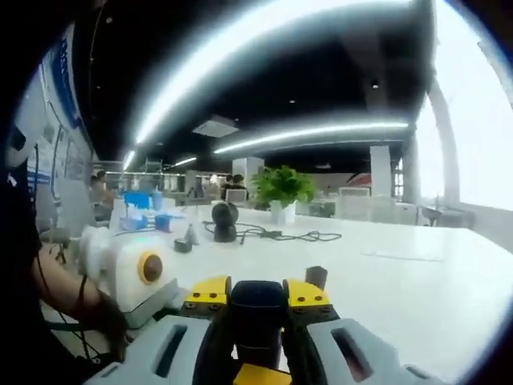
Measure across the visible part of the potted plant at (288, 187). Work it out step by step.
Real size ≈ 25.2 cm
Edge pixels: (267, 203), (306, 175)
Apparent size = √((306 − 267)² + (203 − 175)²) = 48 px
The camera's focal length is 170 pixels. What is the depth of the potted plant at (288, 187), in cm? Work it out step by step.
Depth = focal length × real size ÷ apparent size = 170 × 25.2 ÷ 48 = 89.2 cm
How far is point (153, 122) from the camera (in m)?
3.040
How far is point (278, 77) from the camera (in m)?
2.115
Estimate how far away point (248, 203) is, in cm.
311.9
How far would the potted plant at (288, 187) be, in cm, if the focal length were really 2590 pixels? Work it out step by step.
Depth = focal length × real size ÷ apparent size = 2590 × 25.2 ÷ 48 = 1359.8 cm
